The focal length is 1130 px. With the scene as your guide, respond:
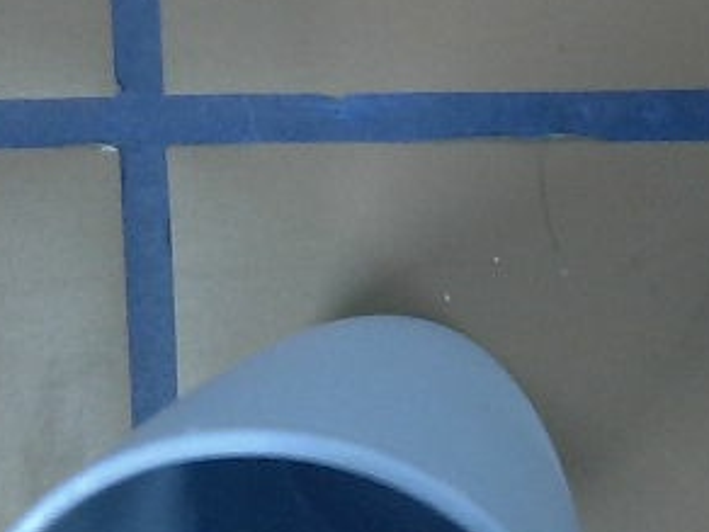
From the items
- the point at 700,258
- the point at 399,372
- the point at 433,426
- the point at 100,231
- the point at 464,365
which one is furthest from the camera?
the point at 100,231

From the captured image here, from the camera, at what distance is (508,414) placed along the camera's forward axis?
0.182 meters

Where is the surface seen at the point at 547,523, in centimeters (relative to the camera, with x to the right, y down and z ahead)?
(2.5, 3.3, 14.4)

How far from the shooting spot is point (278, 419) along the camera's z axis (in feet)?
0.455

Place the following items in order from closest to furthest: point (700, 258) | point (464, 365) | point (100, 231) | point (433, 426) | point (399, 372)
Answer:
point (433, 426) → point (399, 372) → point (464, 365) → point (700, 258) → point (100, 231)

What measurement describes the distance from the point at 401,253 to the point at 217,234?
0.123 ft

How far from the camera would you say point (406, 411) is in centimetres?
15.0

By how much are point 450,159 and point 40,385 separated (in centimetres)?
9.9

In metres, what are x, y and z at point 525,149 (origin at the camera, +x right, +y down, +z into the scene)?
(0.033, -0.023, 0.216)

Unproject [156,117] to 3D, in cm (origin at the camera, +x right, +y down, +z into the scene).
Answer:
(-3.9, -3.0, 22.8)

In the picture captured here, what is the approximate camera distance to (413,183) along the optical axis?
22.1cm

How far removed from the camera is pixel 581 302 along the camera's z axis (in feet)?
0.720

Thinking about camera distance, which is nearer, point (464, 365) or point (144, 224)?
point (464, 365)

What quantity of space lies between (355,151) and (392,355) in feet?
0.179

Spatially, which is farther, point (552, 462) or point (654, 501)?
point (654, 501)

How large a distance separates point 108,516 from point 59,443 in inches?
3.04

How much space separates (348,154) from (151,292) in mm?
50

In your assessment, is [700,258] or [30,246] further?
[30,246]

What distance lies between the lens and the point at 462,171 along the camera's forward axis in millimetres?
219

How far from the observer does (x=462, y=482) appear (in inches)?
5.22

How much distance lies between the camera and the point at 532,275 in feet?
0.723

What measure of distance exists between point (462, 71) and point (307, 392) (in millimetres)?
87

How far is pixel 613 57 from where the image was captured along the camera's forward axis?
0.210 m
